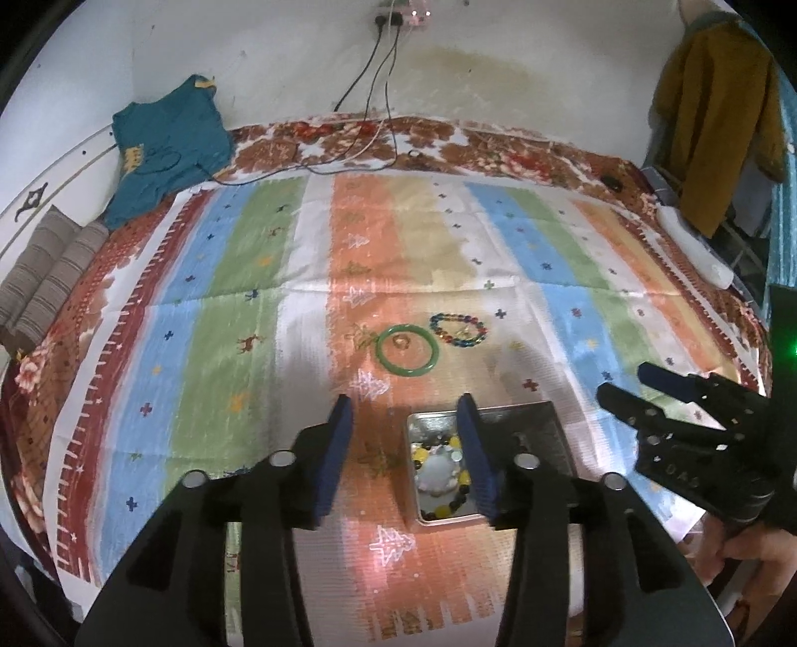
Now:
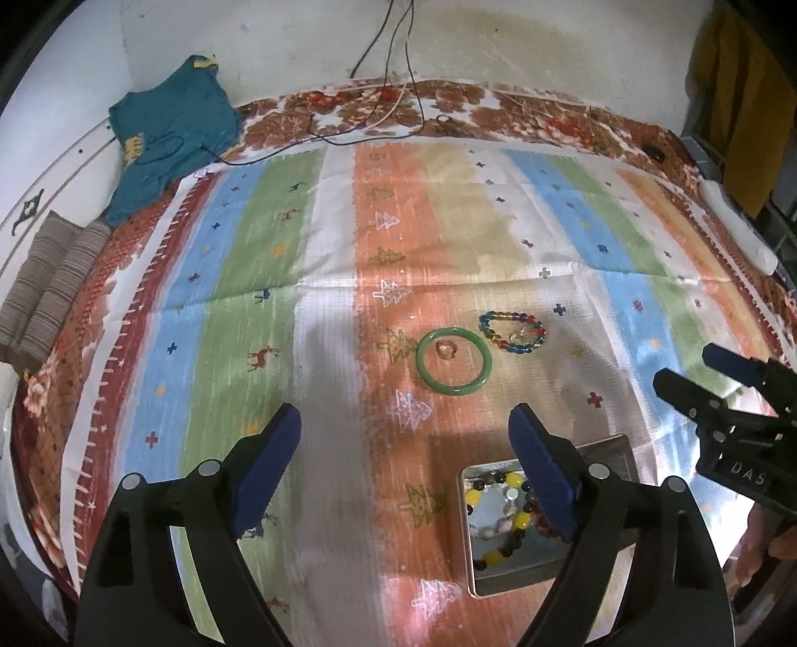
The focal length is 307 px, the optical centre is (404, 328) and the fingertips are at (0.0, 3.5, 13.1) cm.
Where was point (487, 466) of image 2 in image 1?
[434, 431]
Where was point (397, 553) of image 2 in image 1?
[356, 499]
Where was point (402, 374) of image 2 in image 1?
[364, 358]
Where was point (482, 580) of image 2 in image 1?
[433, 530]
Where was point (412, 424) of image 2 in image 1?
[371, 396]
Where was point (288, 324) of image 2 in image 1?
[272, 318]
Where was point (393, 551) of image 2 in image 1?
[353, 497]
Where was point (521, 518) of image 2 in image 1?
[464, 476]
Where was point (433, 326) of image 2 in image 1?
[391, 323]
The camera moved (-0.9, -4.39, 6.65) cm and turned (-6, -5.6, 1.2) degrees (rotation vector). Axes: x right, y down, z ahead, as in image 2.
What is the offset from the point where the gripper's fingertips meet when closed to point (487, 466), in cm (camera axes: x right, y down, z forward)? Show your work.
In image 1: (434, 431)
Lens distortion: too large to triangulate
Estimated depth ≈ 18.1 cm
Right of the camera ≈ 5.5 cm
Down from the camera ≈ 9.1 cm
From the fingertips = (right, down, depth) − fingertips = (5.5, 9.1, 18.1) − (0.0, 3.5, 13.1) = (5.5, 5.6, 5.0) cm
If I closed now, would that point be between the fingertips? no
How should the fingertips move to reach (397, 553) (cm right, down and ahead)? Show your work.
In image 1: (356, 499)
Lens distortion: too large to triangulate
Estimated depth ≈ 18.7 cm
Right of the camera ≈ -0.5 cm
Down from the camera ≈ 17.1 cm
From the fingertips = (right, down, depth) − fingertips = (-0.5, 17.1, 18.7) − (0.0, 3.5, 13.1) = (-0.5, 13.6, 5.6) cm
If I closed now, would that point be between the fingertips? no
